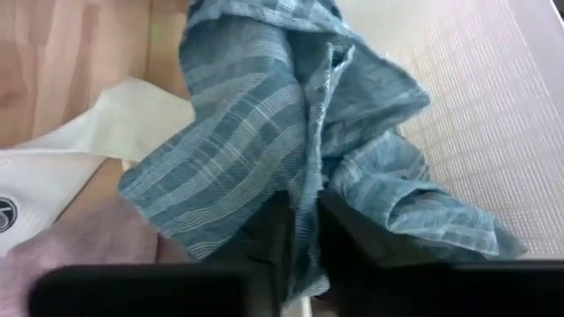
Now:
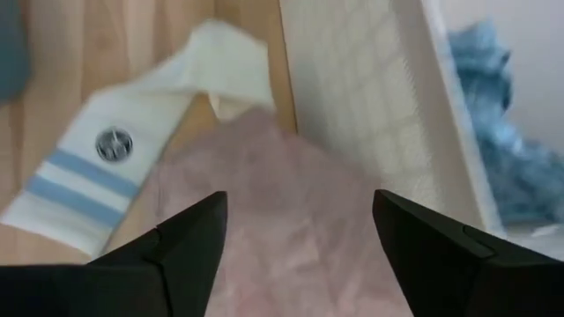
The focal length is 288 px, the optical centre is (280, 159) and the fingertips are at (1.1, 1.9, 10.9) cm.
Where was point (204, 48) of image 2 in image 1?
[113, 109]
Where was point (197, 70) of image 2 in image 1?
[101, 133]
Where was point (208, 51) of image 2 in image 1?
[119, 112]
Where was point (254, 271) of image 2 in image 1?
out of view
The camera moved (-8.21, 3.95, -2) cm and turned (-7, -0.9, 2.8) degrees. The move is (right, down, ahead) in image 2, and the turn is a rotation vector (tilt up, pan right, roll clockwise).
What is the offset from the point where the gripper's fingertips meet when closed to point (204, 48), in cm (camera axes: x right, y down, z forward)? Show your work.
Same point in image 1: (113, 109)
Lens distortion: small
Corrected for the turn = (113, 109) rotated by (7, 0.9, -2.8) degrees = (111, 81)
Shift in x = 111 - 204 = -93 px
Pixels from centre = 111 - 280 = -169 px
Depth = (focal length · move right - pixels from centre · move ahead) / shift = (288 · (-8.21) - (-169) · (-2)) / (-93) = (-2364.48 - 338) / (-93) = -2702.48 / (-93) = 29.1 cm
Right of the camera = (x - centre x) · depth / focal length = (204 - 280) · 29.1 / 288 = -7.7 cm
Down from the camera = (y - centre y) · depth / focal length = (48 - 159) · 29.1 / 288 = -11.2 cm
From the fingertips = (right, down, depth) - fingertips = (-7.7, -11.2, 29.1) - (1.1, 1.9, 10.9) = (-8.8, -13.1, 18.2) cm
Between the fingers? no
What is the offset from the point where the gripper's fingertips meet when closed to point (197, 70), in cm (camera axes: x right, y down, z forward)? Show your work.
Same point in image 1: (101, 133)
Lens distortion: small
Corrected for the turn = (101, 133) rotated by (7, 0.9, -2.8) degrees = (102, 106)
Shift in x = 102 - 197 = -95 px
Pixels from centre = 102 - 280 = -178 px
Depth = (focal length · move right - pixels from centre · move ahead) / shift = (288 · (-8.21) - (-178) · (-2)) / (-95) = (-2364.48 - 356) / (-95) = -2720.48 / (-95) = 28.6 cm
Right of the camera = (x - centre x) · depth / focal length = (197 - 280) · 28.6 / 288 = -8.2 cm
Down from the camera = (y - centre y) · depth / focal length = (70 - 159) · 28.6 / 288 = -8.8 cm
From the fingertips = (right, down, depth) - fingertips = (-8.2, -8.8, 28.6) - (1.1, 1.9, 10.9) = (-9.3, -10.7, 17.7) cm
Between the fingers? no
